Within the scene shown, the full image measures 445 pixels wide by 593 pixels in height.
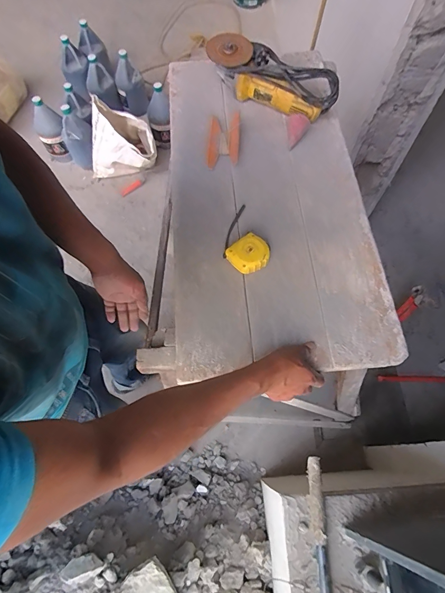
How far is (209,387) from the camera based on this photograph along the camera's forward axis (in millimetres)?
454

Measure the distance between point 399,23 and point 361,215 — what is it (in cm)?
59.7

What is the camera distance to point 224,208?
0.702 metres

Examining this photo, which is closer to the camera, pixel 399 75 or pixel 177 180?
pixel 177 180

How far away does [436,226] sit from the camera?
1604 millimetres

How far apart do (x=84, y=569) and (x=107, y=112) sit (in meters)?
1.630

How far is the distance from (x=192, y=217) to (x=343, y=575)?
0.742 meters

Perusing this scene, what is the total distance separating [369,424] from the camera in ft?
4.089

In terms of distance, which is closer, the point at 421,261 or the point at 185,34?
the point at 421,261

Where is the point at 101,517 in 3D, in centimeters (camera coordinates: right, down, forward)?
(-37.4, 68.3, 102.5)

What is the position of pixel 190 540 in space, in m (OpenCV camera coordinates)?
(-0.095, 0.741, 0.998)

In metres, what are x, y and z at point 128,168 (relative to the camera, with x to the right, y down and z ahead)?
(-0.468, -0.635, 1.733)

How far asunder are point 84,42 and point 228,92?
1.560 meters

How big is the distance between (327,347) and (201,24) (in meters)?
2.489

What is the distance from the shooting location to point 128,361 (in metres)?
1.006

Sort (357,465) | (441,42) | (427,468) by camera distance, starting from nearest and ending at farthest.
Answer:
(441,42) < (427,468) < (357,465)

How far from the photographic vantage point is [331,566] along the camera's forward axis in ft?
2.001

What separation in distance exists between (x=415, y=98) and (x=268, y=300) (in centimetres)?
91.9

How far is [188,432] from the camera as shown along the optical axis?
0.390 meters

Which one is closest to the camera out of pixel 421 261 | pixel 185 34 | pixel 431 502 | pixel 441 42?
pixel 431 502

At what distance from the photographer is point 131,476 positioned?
1.126 ft

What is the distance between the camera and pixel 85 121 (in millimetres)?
1680
